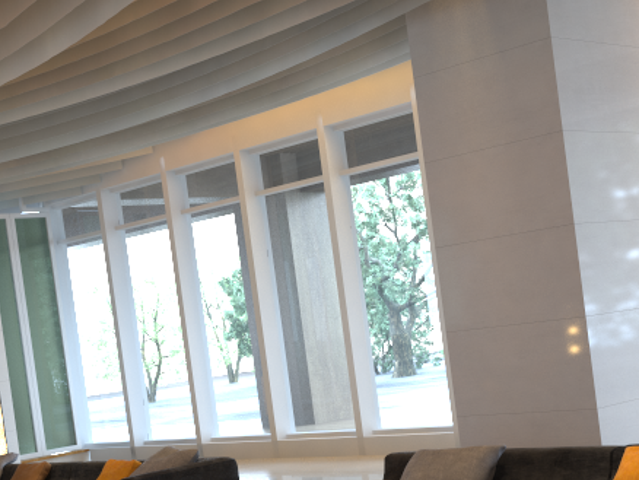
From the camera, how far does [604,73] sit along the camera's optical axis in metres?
9.09

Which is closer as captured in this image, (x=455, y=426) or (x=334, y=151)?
(x=455, y=426)

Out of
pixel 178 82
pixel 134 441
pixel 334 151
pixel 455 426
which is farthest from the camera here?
pixel 134 441

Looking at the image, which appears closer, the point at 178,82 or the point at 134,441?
the point at 178,82

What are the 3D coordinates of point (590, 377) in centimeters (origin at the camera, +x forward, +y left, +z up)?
(855, -182, -92)

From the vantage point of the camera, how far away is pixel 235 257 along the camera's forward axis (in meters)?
15.3

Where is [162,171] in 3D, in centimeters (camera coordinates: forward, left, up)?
(1580, 187, 81)

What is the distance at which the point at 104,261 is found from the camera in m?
17.2

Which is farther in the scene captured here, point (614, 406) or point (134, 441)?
point (134, 441)

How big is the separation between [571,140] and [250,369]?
728 centimetres

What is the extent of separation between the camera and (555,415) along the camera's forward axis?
8771 millimetres

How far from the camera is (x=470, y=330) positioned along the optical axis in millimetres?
9288

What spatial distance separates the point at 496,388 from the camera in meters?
9.13

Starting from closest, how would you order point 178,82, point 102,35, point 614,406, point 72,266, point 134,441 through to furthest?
1. point 614,406
2. point 102,35
3. point 178,82
4. point 134,441
5. point 72,266

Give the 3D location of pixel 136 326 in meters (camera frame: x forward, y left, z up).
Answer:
(16.74, 2.34, -1.11)

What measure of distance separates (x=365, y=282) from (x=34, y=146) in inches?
143

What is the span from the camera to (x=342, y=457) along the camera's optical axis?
1369cm

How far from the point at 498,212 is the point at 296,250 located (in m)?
5.64

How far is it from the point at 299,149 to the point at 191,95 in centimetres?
284

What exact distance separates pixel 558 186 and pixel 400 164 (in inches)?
185

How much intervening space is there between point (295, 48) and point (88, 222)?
7.71 m

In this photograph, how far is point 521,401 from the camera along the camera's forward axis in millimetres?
8982

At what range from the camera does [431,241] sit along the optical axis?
503 inches
